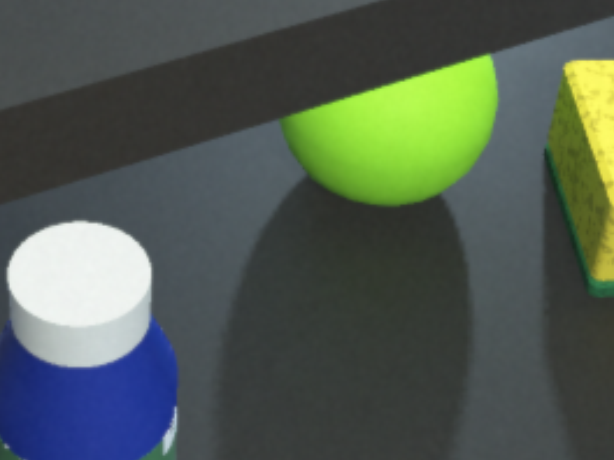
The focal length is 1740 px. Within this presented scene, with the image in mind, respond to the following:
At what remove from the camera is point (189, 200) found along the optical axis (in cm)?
52.8

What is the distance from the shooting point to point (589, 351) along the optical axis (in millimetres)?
497

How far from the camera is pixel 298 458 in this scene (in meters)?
0.462

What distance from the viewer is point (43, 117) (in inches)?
8.21

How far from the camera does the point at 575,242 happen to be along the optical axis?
20.50 inches

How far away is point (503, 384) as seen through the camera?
1.594 feet

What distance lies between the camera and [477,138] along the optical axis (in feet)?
1.659

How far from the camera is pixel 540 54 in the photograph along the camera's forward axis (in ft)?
1.933

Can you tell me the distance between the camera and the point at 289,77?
226 mm
